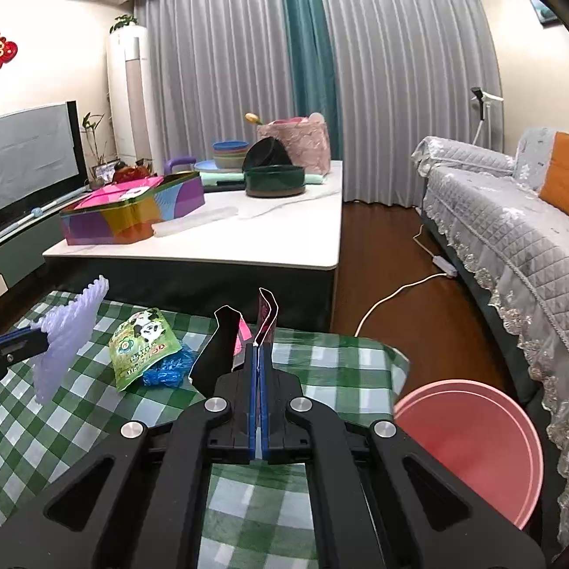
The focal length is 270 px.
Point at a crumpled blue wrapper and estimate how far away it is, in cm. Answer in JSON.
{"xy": [165, 374], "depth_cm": 27.9}
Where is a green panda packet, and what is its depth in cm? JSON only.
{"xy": [141, 346], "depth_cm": 33.5}
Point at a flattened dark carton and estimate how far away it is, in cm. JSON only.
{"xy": [224, 346], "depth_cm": 15.3}
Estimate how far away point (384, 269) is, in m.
1.082
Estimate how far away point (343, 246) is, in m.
1.314
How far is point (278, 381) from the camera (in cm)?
9.6
